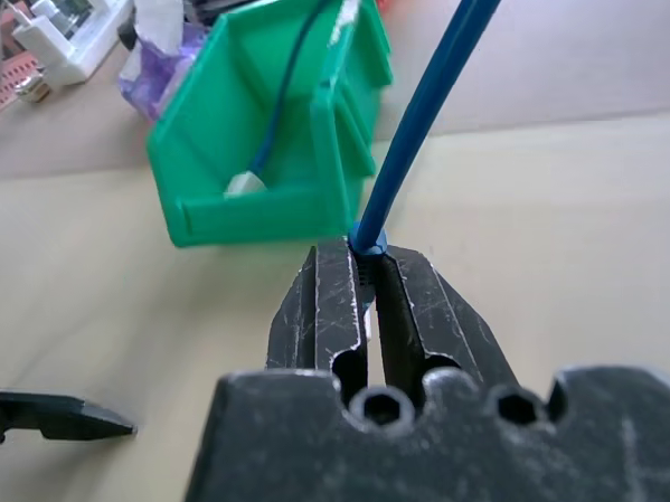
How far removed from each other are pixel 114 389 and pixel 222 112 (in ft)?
0.624

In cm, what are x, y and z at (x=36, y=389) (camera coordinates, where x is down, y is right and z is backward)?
(9.1, -19.6, -28.5)

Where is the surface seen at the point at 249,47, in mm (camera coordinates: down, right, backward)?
(-147, -61, -314)

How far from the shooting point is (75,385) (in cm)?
27.3

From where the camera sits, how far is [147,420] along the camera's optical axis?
23.6 cm

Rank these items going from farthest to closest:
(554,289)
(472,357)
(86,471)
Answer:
(86,471), (554,289), (472,357)

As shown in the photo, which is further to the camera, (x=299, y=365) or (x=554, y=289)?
(x=554, y=289)

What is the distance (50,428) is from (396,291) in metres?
0.237

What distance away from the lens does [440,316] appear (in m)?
0.070

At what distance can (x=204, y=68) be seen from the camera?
0.287 meters

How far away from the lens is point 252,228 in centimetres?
24.5

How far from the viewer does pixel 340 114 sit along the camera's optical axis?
21.8 centimetres

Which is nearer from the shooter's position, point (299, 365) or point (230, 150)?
point (299, 365)

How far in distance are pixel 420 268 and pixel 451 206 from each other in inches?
6.15

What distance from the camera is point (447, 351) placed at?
0.209 feet

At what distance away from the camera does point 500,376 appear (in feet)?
0.202

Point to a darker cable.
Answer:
(279, 100)

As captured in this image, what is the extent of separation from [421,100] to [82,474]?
263 mm
